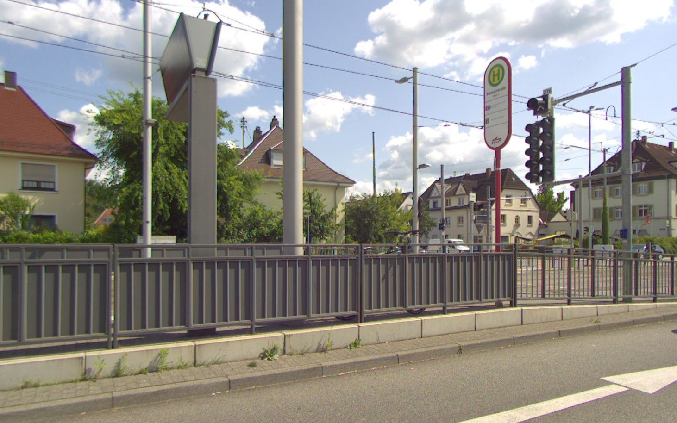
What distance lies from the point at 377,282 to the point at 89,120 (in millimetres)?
25113

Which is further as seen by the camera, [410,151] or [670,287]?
[410,151]

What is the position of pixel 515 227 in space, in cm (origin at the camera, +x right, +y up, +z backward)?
(2814, -254, -7298)

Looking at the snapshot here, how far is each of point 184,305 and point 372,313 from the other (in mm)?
2495

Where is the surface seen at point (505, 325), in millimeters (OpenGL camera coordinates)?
(2466, -1617, -6673)

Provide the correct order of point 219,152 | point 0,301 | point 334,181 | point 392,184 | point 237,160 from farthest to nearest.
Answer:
point 392,184
point 334,181
point 237,160
point 219,152
point 0,301

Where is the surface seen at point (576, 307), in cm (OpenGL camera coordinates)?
(406, -158, -776)

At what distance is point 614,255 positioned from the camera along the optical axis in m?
8.69

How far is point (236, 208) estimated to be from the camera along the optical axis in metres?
27.3

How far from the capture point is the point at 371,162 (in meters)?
45.8

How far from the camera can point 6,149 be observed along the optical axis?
25.2 metres

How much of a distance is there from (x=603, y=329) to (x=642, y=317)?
162cm

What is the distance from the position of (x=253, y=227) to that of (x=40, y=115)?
49.0ft

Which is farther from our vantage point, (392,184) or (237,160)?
(392,184)

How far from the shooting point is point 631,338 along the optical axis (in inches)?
254

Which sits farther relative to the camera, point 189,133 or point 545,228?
point 545,228

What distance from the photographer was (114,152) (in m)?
27.1

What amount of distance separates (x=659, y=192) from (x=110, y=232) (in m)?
66.2

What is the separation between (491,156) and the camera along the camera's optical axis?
7315mm

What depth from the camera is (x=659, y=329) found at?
7071mm

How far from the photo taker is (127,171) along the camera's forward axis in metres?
26.4

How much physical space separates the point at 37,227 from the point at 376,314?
77.9ft

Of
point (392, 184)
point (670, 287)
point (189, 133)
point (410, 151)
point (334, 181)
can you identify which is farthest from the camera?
point (392, 184)
